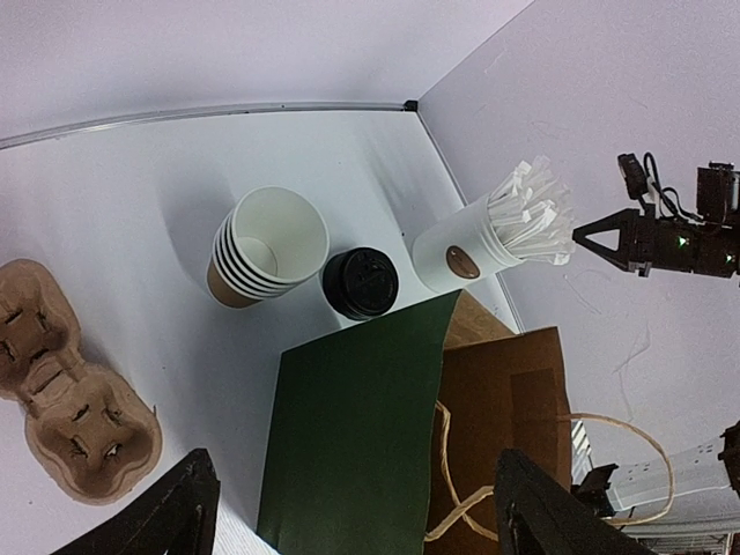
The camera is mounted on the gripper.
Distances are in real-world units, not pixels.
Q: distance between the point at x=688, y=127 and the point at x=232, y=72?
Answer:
0.66 meters
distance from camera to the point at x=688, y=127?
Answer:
0.41 meters
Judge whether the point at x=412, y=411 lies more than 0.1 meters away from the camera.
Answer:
yes
